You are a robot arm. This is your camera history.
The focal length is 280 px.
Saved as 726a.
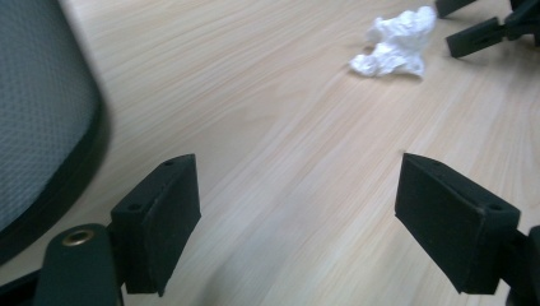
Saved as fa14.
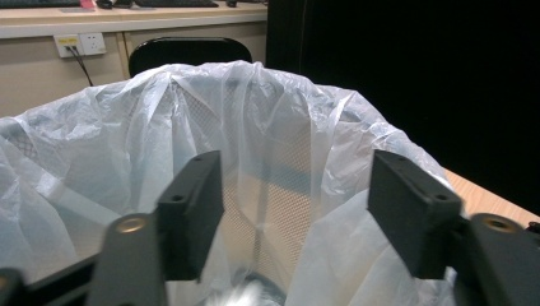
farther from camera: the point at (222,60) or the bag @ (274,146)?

The point at (222,60) is farther.

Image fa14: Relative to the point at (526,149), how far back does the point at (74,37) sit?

Something like 201 millimeters.

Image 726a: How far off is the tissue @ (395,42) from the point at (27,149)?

Best guess: 267 millimeters.

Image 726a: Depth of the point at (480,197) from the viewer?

Somewhere near 69 millimeters.

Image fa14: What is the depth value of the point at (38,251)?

Looks like 174 millimeters.

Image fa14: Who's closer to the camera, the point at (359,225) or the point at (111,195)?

The closer one is the point at (359,225).

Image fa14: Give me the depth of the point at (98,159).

I'd say 192 millimeters.

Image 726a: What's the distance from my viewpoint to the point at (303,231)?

It's about 157 millimeters away.

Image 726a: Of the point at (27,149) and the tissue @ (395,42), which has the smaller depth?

The point at (27,149) is nearer.

